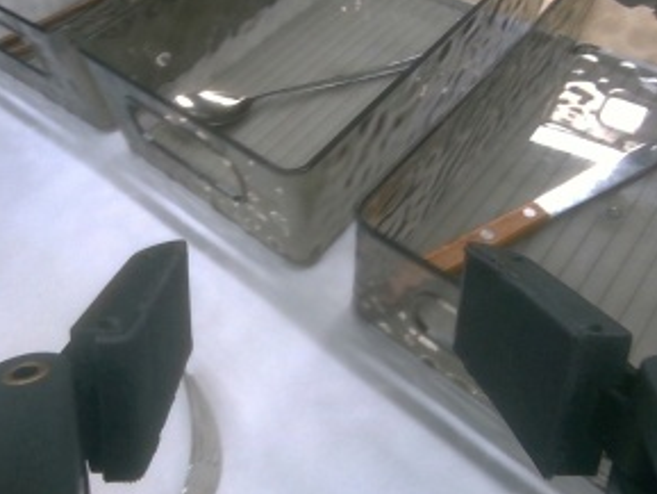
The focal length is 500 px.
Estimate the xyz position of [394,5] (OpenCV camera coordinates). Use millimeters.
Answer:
(49, -184, 381)

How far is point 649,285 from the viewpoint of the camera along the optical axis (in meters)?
0.250

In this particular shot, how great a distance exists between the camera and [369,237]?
181 millimetres

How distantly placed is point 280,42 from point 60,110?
0.539 feet

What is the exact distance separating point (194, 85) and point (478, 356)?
28.9 cm

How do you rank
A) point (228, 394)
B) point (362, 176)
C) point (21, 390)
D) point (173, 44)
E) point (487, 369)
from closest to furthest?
point (21, 390) → point (487, 369) → point (228, 394) → point (362, 176) → point (173, 44)

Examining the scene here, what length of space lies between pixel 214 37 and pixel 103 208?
0.139 metres

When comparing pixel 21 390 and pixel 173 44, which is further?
pixel 173 44

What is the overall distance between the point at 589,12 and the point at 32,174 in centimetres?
36.7

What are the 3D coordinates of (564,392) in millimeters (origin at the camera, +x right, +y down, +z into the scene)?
(34, 21, 75)

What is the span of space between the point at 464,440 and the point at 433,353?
37 millimetres

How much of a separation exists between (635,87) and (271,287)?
26.1 centimetres

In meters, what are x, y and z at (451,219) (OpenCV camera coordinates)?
(0.064, -0.015, 0.271)

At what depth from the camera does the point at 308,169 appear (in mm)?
196

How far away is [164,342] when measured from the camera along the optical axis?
7.8 cm

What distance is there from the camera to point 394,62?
0.344 meters

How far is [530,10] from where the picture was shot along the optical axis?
312 millimetres

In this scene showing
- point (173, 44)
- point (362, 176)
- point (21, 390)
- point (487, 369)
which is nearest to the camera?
point (21, 390)

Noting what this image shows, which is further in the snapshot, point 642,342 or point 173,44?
point 173,44

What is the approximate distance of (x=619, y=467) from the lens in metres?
0.073

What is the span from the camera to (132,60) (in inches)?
11.05

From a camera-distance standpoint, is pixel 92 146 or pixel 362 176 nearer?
pixel 362 176

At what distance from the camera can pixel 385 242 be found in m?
0.177
